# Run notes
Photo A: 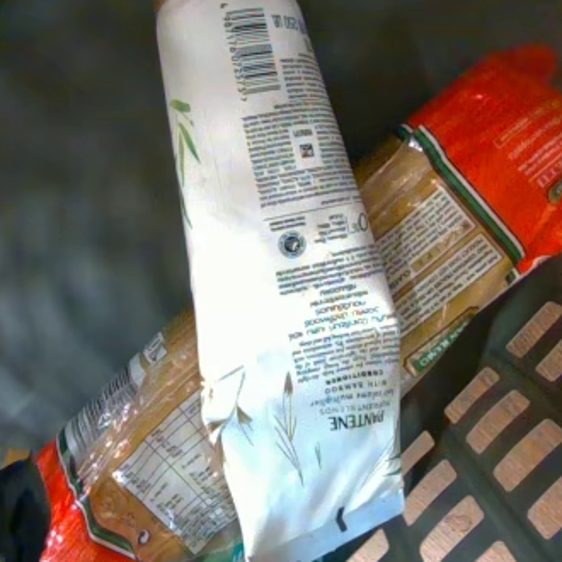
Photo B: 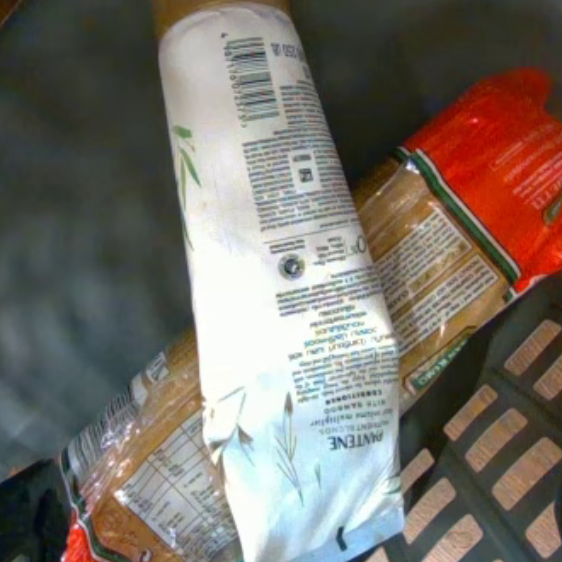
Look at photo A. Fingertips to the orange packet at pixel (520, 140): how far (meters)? ~0.14 metres
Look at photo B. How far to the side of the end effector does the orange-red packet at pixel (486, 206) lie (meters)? 0.06 metres to the right
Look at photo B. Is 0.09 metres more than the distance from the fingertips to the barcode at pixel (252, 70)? no
